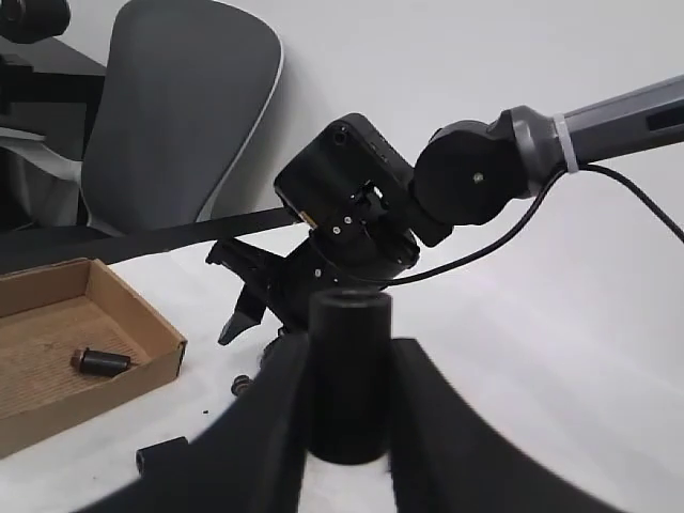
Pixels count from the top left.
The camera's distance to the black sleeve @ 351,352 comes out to 95 mm.
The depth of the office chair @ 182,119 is 1053 mm.
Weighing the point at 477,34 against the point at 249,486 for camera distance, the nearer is the point at 249,486.
